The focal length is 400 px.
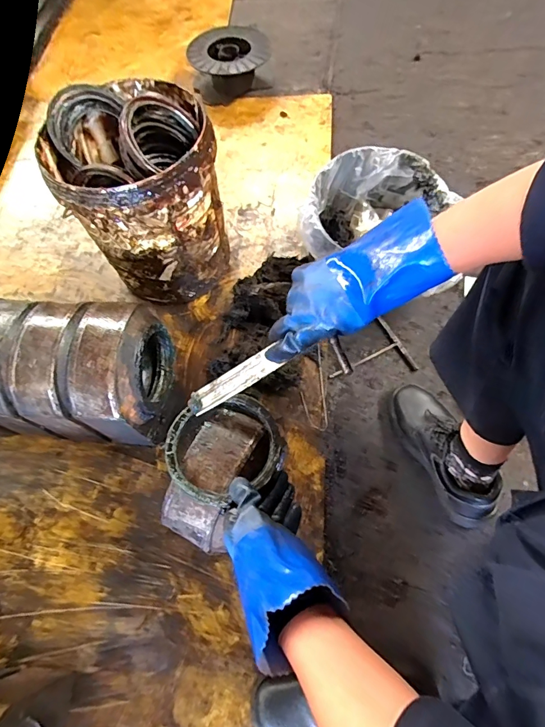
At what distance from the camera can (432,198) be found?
33.46 inches

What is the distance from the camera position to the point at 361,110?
4.102ft

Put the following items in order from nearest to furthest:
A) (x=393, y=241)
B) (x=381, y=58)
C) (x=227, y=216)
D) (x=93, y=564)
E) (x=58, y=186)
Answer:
(x=393, y=241), (x=58, y=186), (x=93, y=564), (x=227, y=216), (x=381, y=58)

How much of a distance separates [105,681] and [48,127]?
0.945 m

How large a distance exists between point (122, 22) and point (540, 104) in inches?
58.68

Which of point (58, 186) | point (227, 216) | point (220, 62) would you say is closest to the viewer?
point (58, 186)

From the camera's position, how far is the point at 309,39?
1.423 meters

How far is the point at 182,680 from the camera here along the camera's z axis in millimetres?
641

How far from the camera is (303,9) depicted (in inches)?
60.59

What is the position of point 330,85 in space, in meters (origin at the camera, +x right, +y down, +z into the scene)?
(0.189, -0.904, 1.292)

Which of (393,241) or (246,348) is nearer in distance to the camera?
(393,241)

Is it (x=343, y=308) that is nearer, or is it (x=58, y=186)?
(x=343, y=308)

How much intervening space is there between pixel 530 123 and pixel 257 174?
857 millimetres

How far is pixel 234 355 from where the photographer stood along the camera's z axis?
83.1 centimetres

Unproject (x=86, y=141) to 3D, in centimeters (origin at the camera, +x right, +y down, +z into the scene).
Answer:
(-37.6, -44.9, 80.4)

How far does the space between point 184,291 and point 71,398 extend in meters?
0.366

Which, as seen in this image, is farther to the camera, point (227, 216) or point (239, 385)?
point (227, 216)

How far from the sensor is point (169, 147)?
752mm

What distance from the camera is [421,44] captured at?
1476 millimetres

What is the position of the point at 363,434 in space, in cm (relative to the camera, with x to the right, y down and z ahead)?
(18.0, 14.0, 78.3)

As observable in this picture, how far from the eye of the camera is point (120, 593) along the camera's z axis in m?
0.696

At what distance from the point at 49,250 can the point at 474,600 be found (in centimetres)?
112.6

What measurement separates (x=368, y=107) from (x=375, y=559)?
1.281 meters
